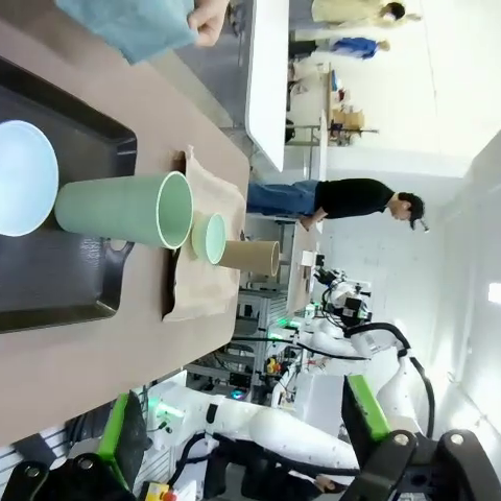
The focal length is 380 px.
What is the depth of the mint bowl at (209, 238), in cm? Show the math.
Real span: about 10.5 cm
Edge pixels: (208, 215), (208, 262)
Apparent span = 262 - 215 = 47 px
Distance from the camera = focal length * real span / apparent span = 380 * 10.5 / 47 = 84.9 cm
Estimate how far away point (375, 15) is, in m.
3.189
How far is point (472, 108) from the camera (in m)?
3.491
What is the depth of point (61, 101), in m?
0.436
